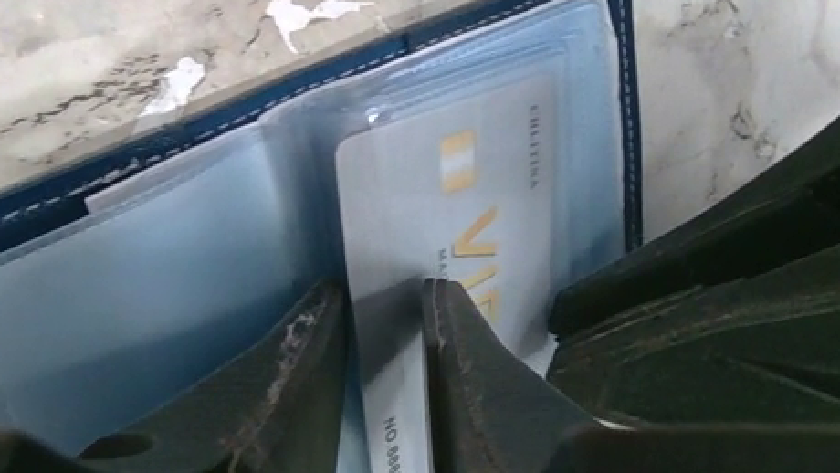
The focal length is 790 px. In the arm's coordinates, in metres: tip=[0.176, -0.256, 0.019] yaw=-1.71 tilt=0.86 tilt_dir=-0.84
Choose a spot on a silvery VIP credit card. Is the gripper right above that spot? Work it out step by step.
Silvery VIP credit card: at (448, 170)
Going straight down, the gripper lands at: (377, 292)
Offset right in the picture ≈ 0.015 m
Offset up in the picture ≈ 0.021 m
Picture right, in the arm's axes = (cos(yaw), sin(yaw)) = (cos(-1.71), sin(-1.71)) = (-0.139, -0.990)
Picture up, in the arm's axes = (-sin(yaw), cos(yaw)) = (0.990, -0.139)
Move = offset right × picture right + offset up × picture up = 0.015 × (-0.139, -0.990) + 0.021 × (0.990, -0.139) = (0.019, -0.018) m
Goal = tip + move = (0.176, -0.256) + (0.019, -0.018) = (0.195, -0.274) m
Length of the move = √(0.019² + (-0.018)²) = 0.026 m
Lined up (within 0.02 m)? 0.026 ≥ 0.02, so no
